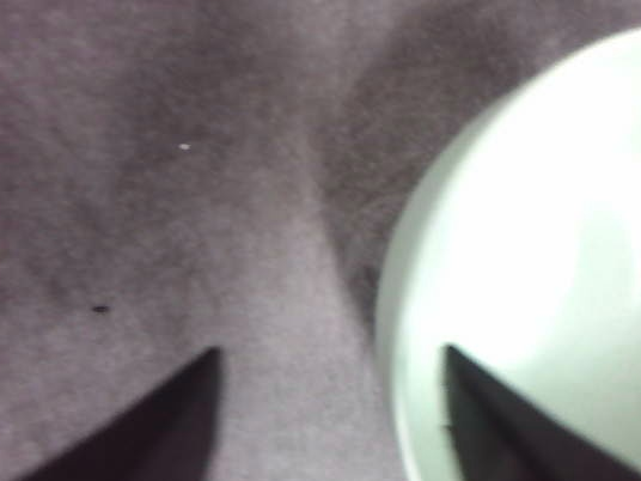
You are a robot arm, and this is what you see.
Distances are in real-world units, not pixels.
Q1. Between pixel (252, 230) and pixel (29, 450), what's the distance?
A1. 81 millimeters.

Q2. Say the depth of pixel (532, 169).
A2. 157 millimeters.

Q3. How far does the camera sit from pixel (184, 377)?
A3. 106 millimeters.

